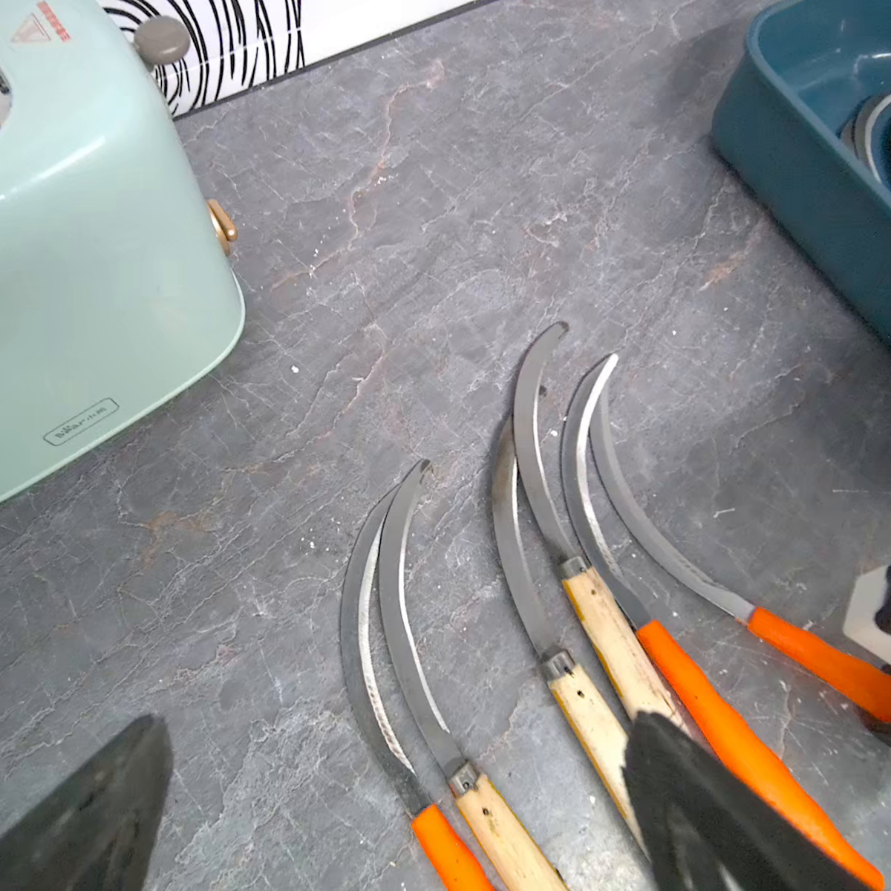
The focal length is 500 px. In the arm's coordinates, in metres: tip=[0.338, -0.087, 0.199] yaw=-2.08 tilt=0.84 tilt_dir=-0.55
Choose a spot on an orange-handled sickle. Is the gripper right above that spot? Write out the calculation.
Orange-handled sickle: pixel (739, 750)
Going straight down, the gripper lands at: (381, 682)
Offset right in the image ≈ 0.186 m
Offset up in the image ≈ -0.030 m
Image right, in the arm's axes = (cos(yaw), sin(yaw)) = (cos(-2.08), sin(-2.08)) = (-0.487, -0.873)
Image up, in the arm's axes = (-sin(yaw), cos(yaw)) = (0.873, -0.487)
Move = offset right × image right + offset up × image up = 0.186 × (-0.487, -0.873) + (-0.030) × (0.873, -0.487) = (-0.117, -0.148) m
Target = tip + move = (0.338, -0.087) + (-0.117, -0.148) = (0.221, -0.235) m
Length of the move = √((-0.117)² + (-0.148)²) = 0.189 m
Lined up (within 0.02 m)? 0.189 ≥ 0.02, so no
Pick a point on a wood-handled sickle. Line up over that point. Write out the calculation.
Wood-handled sickle: pixel (492, 827)
Going straight down, the gripper lands at: (381, 682)
Offset right in the image ≈ 0.054 m
Offset up in the image ≈ -0.059 m
Image right, in the arm's axes = (cos(yaw), sin(yaw)) = (cos(-2.08), sin(-2.08)) = (-0.487, -0.873)
Image up, in the arm's axes = (-sin(yaw), cos(yaw)) = (0.873, -0.487)
Move = offset right × image right + offset up × image up = 0.054 × (-0.487, -0.873) + (-0.059) × (0.873, -0.487) = (-0.078, -0.018) m
Target = tip + move = (0.338, -0.087) + (-0.078, -0.018) = (0.260, -0.105) m
Length of the move = √((-0.078)² + (-0.018)²) = 0.080 m
Lined up before the move (within 0.02 m)? 0.080 ≥ 0.02, so no
